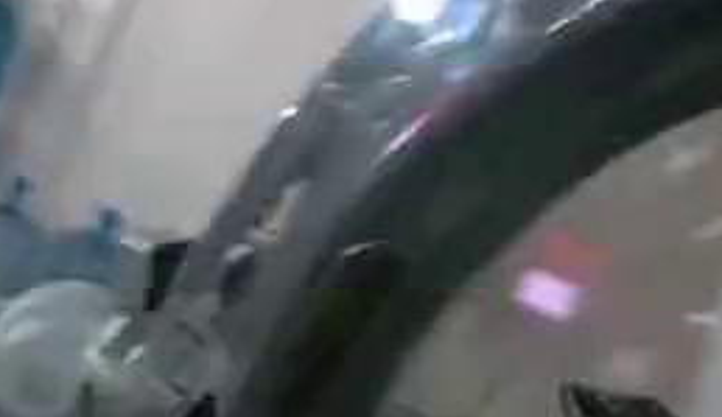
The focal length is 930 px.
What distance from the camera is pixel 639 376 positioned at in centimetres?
20.2

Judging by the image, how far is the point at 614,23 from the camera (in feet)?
0.504

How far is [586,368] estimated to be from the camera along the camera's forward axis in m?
0.198

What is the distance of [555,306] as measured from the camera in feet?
0.638

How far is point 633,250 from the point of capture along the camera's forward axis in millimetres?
191
